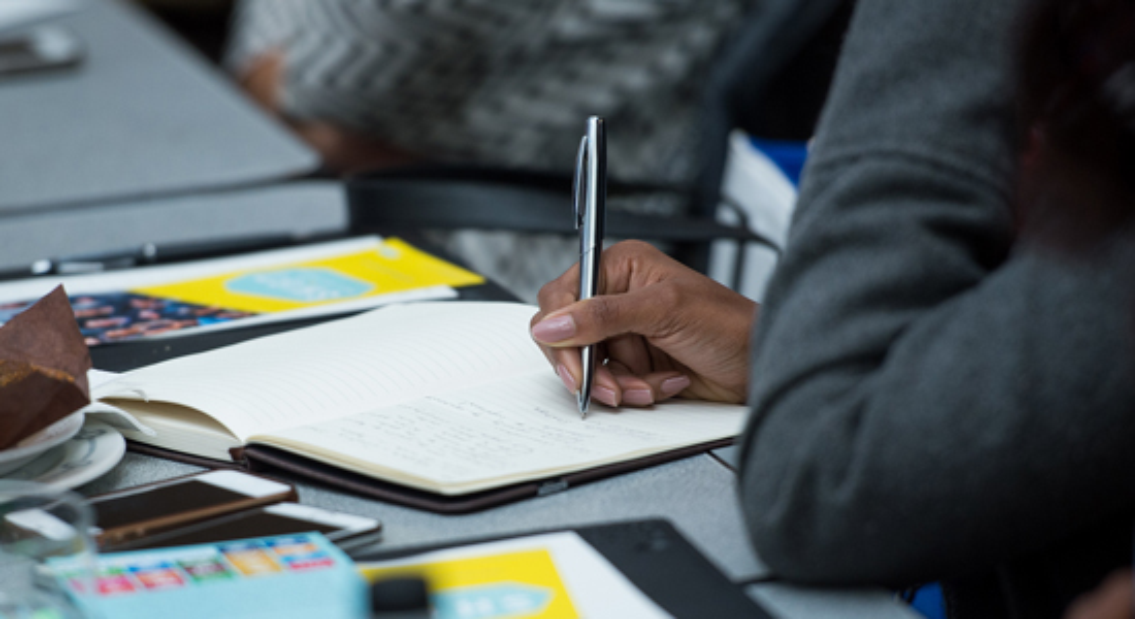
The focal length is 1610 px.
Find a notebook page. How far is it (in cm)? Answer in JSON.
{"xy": [504, 436], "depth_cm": 67.8}
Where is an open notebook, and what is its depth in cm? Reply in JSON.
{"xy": [405, 407], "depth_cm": 70.7}
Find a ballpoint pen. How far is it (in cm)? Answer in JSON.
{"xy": [591, 230], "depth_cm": 72.1}
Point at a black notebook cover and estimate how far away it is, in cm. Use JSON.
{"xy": [407, 494], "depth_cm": 63.7}
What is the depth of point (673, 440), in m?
0.680
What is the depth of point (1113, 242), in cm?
54.3
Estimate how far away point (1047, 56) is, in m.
0.540
